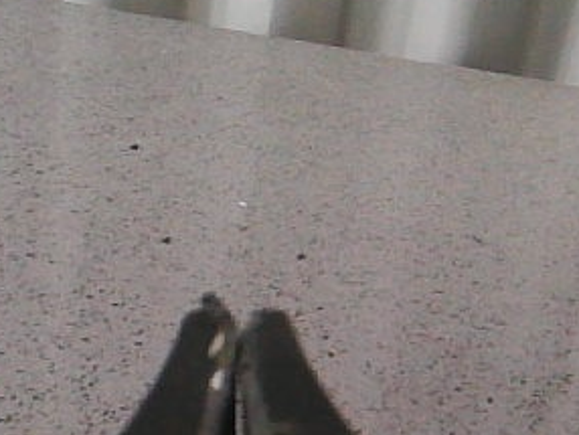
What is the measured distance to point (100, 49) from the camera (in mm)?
629

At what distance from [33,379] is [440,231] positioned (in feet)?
0.701

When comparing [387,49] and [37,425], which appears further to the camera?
[387,49]

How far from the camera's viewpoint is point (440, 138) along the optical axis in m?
0.576

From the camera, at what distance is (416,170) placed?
534mm

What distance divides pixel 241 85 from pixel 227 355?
0.515 metres

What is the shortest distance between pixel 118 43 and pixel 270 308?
29.9 centimetres

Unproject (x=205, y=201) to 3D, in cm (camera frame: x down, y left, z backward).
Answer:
(-0.8, 4.0, -47.3)

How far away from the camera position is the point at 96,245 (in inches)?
16.79

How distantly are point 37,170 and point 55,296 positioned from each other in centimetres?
10.5

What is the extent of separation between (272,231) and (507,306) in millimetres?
107

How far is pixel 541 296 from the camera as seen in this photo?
443 mm

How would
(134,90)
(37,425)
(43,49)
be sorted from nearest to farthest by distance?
(37,425) → (134,90) → (43,49)

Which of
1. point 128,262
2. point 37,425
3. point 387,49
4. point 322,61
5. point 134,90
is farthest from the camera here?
point 387,49

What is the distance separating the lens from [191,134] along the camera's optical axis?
0.535m

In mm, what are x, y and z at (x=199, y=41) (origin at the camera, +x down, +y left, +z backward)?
(-120, 61, -666)

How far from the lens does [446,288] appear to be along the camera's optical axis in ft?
1.438

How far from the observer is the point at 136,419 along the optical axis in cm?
9.0

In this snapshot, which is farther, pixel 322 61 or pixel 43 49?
pixel 322 61

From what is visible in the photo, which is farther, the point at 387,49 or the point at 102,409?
the point at 387,49

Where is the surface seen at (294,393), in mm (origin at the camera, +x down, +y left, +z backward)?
(16, 0, -94)

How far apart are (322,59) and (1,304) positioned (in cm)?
34.4

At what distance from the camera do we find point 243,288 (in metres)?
0.414
